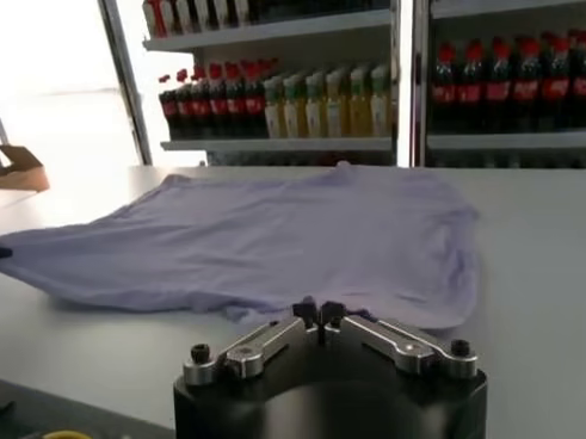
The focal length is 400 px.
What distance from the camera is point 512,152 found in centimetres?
127.7

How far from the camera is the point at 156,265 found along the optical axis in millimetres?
482

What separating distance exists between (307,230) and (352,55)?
3.816 feet

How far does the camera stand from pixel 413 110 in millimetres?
1073

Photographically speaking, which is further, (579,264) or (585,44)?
(585,44)

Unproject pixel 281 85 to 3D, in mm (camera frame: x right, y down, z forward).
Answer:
(-39, -450, 1336)

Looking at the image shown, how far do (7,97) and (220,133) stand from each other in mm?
2066

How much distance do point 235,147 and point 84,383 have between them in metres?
1.168

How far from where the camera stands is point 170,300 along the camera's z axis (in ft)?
1.332

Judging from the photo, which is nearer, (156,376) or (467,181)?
(156,376)

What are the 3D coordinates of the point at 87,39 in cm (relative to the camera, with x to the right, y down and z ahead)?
(-115.3, -100.9, 226.6)

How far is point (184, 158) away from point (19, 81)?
144.3 centimetres

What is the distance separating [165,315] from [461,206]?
0.395m

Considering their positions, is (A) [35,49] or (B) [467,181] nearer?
(B) [467,181]

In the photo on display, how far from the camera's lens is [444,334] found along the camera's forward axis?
0.331 m

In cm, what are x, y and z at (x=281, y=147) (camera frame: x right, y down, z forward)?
(-4.0, -24.6, 135.6)

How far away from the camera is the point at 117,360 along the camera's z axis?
353mm

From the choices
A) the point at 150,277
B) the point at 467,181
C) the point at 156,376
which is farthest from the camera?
the point at 467,181

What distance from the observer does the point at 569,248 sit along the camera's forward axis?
0.422 m

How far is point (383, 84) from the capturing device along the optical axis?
46.79 inches

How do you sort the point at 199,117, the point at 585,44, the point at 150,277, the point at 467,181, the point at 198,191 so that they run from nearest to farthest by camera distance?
1. the point at 150,277
2. the point at 467,181
3. the point at 198,191
4. the point at 585,44
5. the point at 199,117

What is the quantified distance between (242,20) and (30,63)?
1895 mm

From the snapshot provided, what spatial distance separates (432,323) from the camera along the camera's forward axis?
32.5 cm
